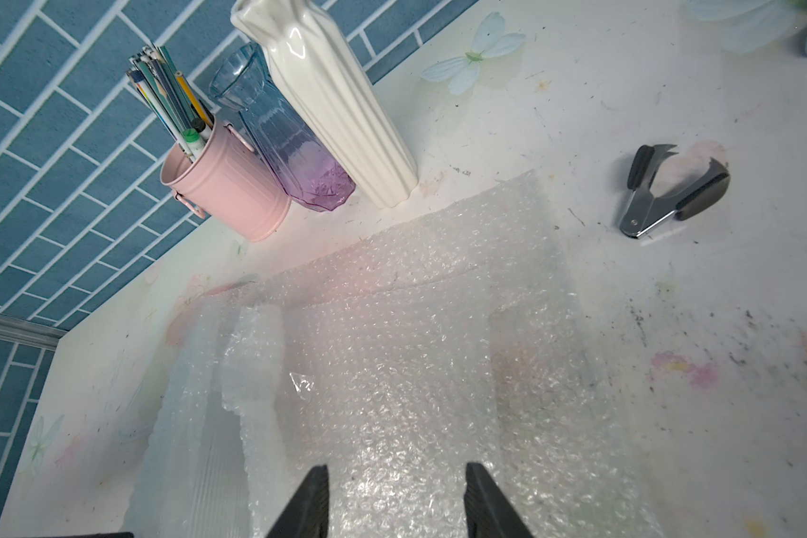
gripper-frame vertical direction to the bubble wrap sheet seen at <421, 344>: down
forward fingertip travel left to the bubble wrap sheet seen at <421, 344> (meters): 0.150
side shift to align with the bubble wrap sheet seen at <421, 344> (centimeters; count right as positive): 2.6
